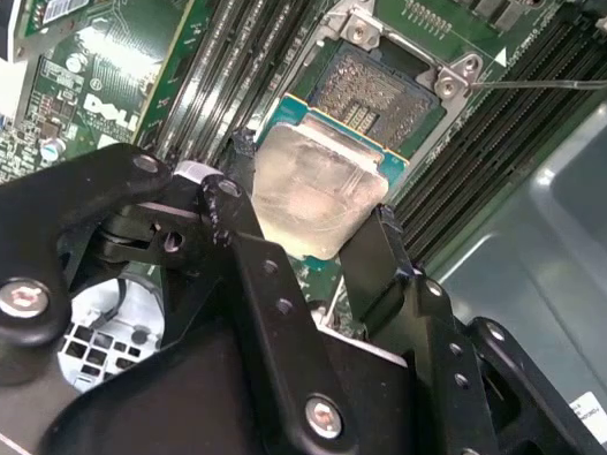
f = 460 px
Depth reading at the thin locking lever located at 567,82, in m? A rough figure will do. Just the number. 0.20
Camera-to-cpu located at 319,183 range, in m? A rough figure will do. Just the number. 0.14
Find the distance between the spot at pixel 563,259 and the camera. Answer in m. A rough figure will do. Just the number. 0.20
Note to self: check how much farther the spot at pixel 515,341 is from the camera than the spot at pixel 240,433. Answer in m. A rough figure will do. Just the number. 0.05
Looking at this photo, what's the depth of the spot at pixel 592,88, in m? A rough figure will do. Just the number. 0.20
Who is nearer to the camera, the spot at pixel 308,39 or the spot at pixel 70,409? spot at pixel 70,409
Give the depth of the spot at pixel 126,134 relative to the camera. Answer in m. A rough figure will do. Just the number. 0.21
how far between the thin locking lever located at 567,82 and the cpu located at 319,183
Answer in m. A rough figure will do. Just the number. 0.13
